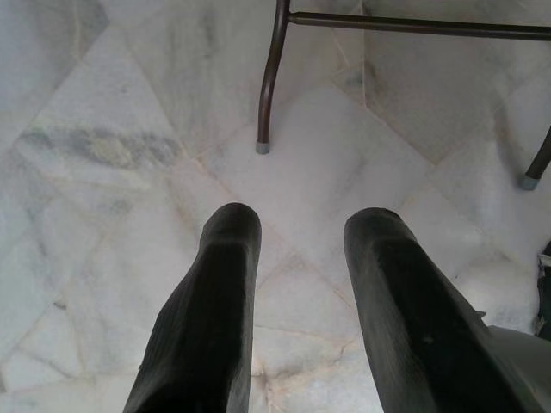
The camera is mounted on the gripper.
> Point to a dark metal desk leg, then give the depth in cm.
column 269, row 86, 59.2 centimetres
> Estimate depth: the pale marble floor at column 104, row 172. In cm, please. Answer in a sentence.
Measured from the camera, the pale marble floor at column 104, row 172 is 75.5 centimetres away.
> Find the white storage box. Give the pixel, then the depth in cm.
There isn't a white storage box in this view.
> Can you tell me which is farther away, the surface at column 80, row 303 or the surface at column 440, row 213? Answer in a sentence.
Looking at the surface at column 80, row 303 and the surface at column 440, row 213, the one further back is the surface at column 80, row 303.
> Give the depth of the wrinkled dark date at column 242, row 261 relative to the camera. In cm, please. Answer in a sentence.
There isn't a wrinkled dark date in this view.
